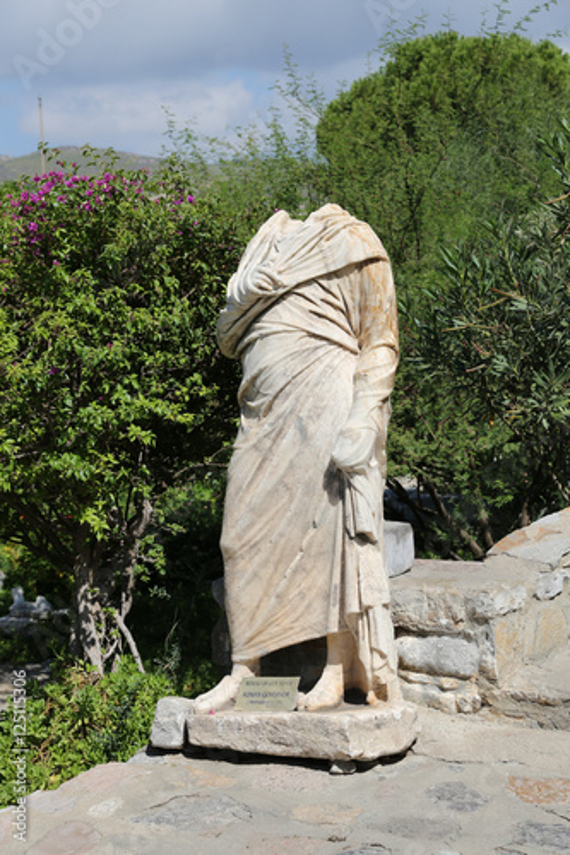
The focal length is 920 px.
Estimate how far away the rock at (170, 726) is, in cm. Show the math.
Edges: (175, 696), (165, 750)
True size ≈ 23.0 cm
Size in the image = √((175 − 165)² + (750 − 696)²) = 55 px
Distance = focal length × true size ÷ size in the image = 920 × 23.0 ÷ 55 = 384.7 cm
